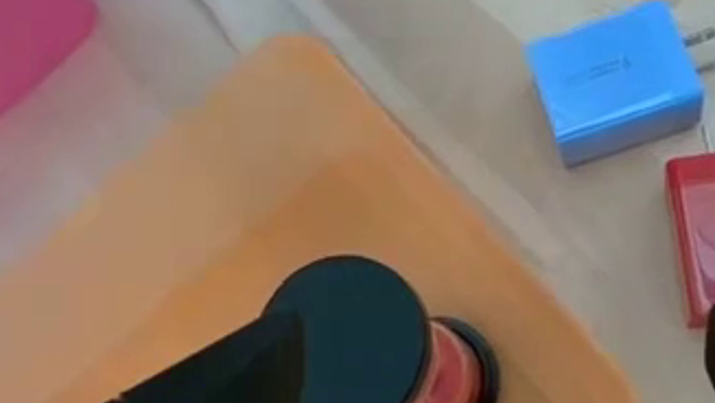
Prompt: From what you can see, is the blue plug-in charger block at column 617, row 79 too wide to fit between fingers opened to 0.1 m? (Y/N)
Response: N

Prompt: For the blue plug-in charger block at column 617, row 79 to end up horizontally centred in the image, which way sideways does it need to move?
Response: Left

